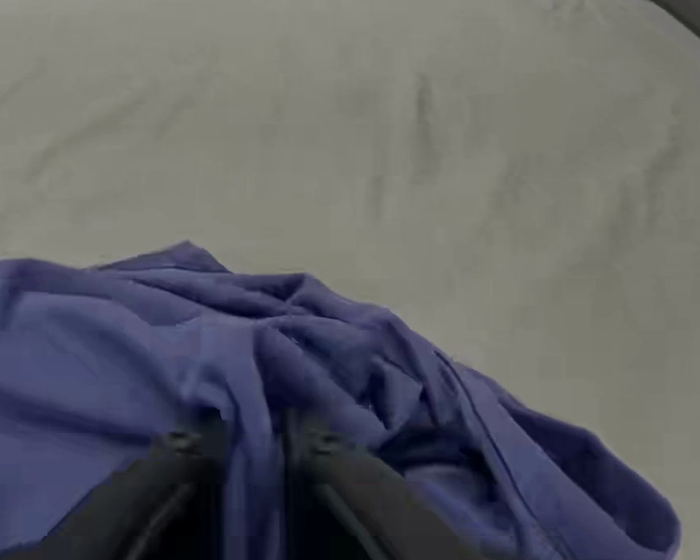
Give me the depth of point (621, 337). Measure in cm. I'd say 22.2 centimetres.
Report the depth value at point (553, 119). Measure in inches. Close to 13.7 inches.
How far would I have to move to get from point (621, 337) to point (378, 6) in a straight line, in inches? Estimated: 16.7 inches.
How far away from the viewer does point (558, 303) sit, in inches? Close to 9.0 inches.
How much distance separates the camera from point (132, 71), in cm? Close to 31.1 centimetres.
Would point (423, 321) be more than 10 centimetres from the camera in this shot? yep
